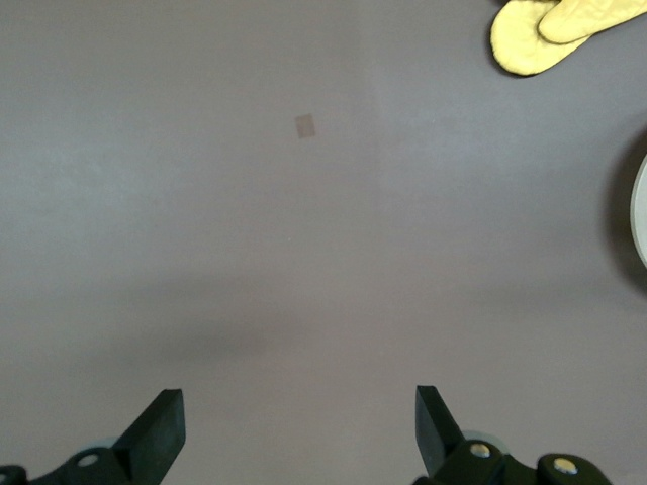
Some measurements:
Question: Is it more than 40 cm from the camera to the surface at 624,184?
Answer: yes

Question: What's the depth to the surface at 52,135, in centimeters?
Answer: about 53.9 cm

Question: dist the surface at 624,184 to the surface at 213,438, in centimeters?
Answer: about 70.6 cm

